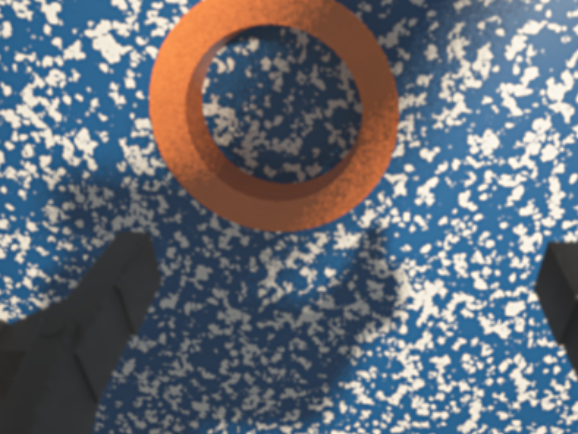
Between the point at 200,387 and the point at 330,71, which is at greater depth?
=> The point at 200,387
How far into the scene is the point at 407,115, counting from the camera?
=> 224 mm
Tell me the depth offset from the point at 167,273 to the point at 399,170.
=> -42 mm
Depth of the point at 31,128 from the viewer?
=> 254 mm
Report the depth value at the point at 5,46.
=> 240 mm
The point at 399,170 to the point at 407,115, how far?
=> 28 mm
